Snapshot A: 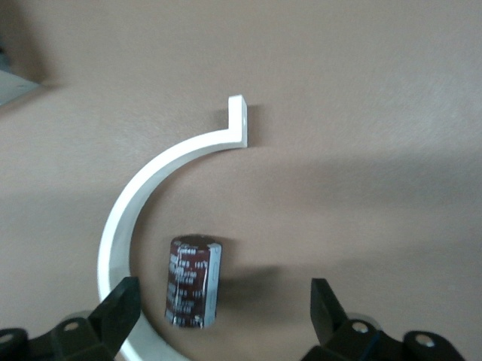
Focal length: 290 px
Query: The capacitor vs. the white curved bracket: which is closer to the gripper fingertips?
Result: capacitor
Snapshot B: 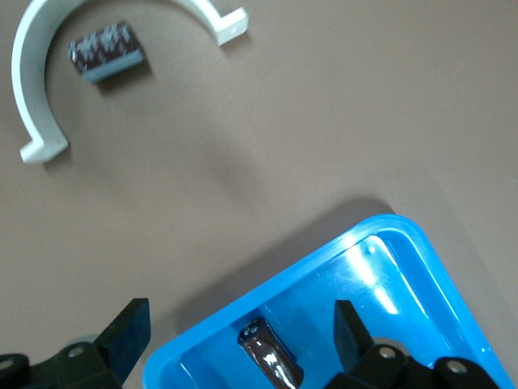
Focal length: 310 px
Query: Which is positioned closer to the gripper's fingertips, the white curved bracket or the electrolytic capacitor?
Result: electrolytic capacitor
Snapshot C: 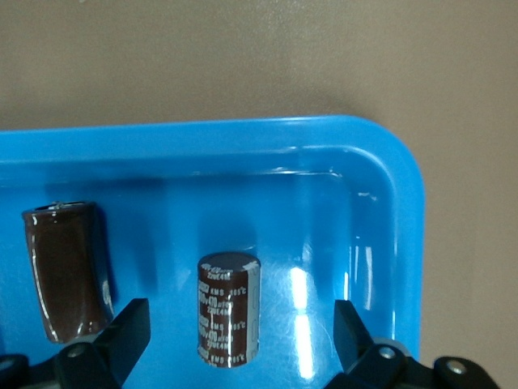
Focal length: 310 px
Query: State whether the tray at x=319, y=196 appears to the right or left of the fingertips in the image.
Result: right
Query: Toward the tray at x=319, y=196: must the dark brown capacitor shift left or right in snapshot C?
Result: right
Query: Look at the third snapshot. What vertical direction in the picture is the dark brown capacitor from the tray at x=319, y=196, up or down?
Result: down
